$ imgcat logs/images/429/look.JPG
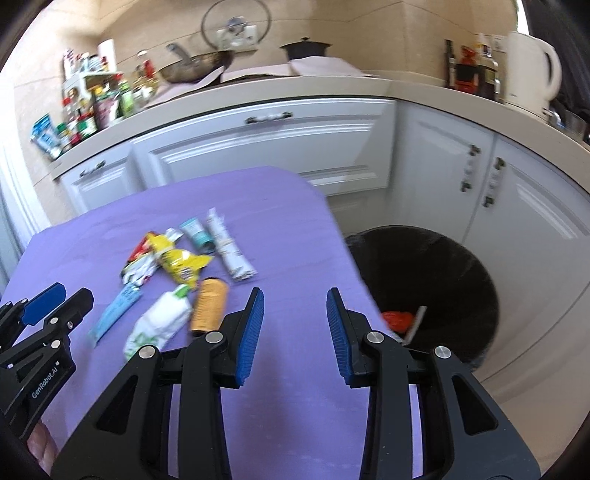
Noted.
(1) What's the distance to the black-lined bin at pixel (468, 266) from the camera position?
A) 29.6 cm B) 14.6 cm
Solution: A
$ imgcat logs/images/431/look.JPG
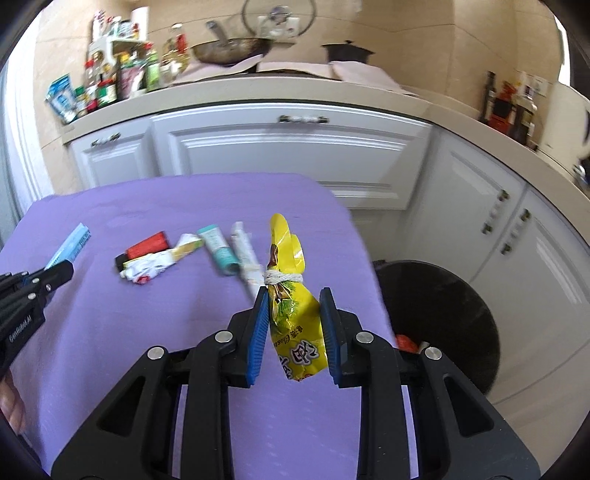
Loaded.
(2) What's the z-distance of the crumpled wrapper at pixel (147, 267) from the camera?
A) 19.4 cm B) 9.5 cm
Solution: A
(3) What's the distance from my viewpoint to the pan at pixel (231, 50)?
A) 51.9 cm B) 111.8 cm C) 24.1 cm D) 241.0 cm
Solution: A
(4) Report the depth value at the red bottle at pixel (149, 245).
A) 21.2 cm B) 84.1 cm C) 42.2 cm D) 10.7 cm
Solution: A
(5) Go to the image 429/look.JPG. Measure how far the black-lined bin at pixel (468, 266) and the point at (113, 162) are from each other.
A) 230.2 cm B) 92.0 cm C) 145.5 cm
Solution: B
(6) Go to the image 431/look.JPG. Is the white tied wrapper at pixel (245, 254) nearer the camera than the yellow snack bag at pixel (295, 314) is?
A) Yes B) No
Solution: B
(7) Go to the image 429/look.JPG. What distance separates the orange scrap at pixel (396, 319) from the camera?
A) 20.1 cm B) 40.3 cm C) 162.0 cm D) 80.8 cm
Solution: B
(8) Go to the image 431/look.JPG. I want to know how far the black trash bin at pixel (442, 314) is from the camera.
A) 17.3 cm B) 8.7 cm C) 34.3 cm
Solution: C
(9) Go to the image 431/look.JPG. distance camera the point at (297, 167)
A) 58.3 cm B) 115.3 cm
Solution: A
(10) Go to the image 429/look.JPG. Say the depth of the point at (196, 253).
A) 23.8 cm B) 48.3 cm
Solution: A
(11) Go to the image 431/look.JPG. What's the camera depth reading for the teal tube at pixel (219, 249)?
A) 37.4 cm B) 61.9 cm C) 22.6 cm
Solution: C
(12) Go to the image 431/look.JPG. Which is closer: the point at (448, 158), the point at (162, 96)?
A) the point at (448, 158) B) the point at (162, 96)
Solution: B
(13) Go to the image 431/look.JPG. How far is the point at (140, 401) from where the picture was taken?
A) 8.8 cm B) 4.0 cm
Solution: B
